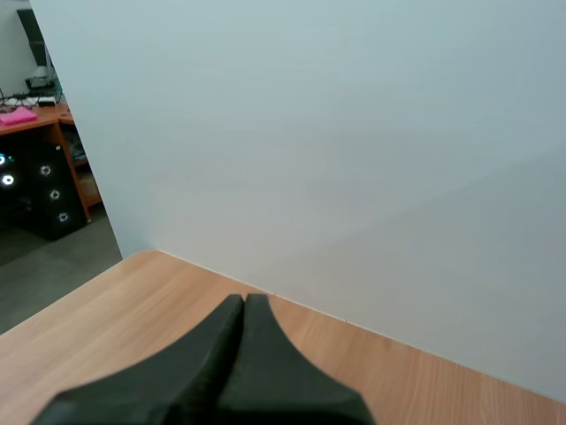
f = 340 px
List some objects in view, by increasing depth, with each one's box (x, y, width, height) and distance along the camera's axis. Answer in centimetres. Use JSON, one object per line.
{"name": "brown wooden desk", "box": [0, 251, 566, 174], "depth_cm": 60.2}
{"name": "pink cloth", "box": [0, 106, 37, 20], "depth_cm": 189.8}
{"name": "brown wooden desk", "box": [0, 104, 102, 117], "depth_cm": 192.1}
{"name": "black computer tower", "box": [15, 143, 73, 96], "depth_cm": 207.1}

